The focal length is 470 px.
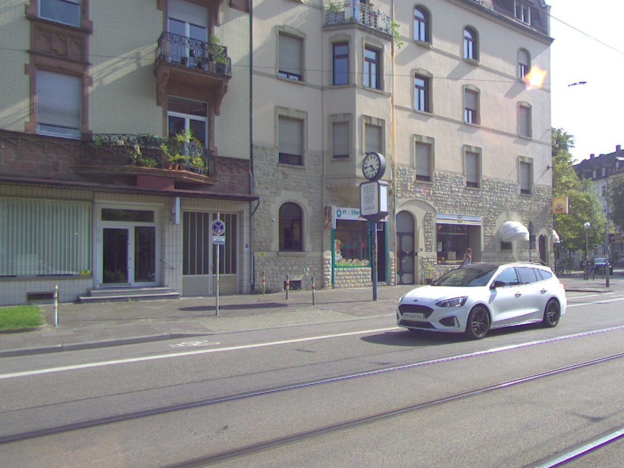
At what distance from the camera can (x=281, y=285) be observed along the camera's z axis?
65.0ft

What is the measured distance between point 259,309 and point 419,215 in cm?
1268

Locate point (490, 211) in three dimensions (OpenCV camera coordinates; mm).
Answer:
(10413, -1271, 26726)

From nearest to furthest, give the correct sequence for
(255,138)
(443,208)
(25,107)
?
(25,107), (255,138), (443,208)

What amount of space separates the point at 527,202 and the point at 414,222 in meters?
9.90

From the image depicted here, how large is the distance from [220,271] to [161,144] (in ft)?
16.6

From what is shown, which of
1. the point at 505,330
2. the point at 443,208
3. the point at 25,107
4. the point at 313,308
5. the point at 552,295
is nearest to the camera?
the point at 505,330

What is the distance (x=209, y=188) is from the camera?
17393mm

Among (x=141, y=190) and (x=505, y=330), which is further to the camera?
(x=141, y=190)

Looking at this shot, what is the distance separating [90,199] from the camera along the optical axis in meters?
16.7

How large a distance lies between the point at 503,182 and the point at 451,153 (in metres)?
4.59

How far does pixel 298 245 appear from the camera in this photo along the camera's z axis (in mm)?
20440

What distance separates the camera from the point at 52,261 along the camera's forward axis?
1572cm

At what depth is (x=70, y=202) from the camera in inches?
629

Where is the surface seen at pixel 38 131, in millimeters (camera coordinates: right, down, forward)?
(-8440, -3048, 15632)

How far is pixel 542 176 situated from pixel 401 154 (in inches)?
484

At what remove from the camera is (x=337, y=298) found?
16409mm

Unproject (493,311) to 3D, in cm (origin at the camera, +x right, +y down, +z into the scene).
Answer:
(363, 149, 910)

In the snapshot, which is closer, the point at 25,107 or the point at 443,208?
the point at 25,107

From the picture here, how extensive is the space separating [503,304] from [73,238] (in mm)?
13407

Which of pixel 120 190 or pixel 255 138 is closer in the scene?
pixel 120 190

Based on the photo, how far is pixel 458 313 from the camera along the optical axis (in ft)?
29.1

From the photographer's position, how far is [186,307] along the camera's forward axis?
13.7m
